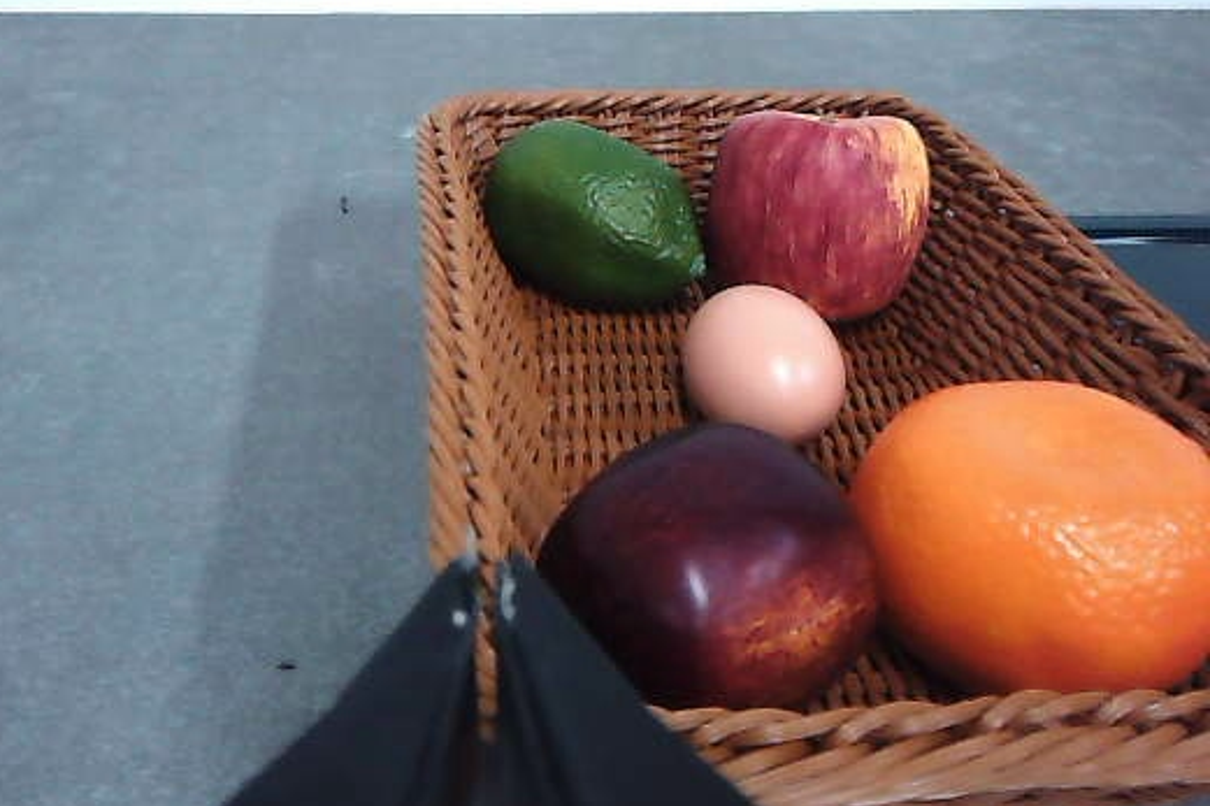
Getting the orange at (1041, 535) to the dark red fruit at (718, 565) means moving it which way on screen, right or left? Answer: left
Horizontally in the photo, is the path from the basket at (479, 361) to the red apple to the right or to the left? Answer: right
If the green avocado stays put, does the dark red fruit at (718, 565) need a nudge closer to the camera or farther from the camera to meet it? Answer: farther
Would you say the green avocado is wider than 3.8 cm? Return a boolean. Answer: true
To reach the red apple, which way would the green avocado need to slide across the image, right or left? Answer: right
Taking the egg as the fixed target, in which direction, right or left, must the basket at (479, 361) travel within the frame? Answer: right
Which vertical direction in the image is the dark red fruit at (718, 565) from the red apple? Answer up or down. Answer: down
